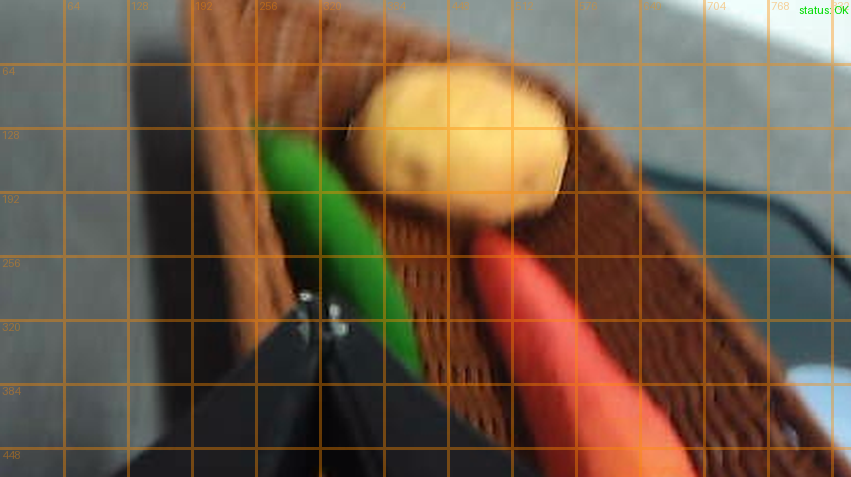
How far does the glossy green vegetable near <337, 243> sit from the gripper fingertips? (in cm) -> 16.1 centimetres
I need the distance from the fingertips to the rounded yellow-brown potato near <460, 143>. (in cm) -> 22.1 centimetres
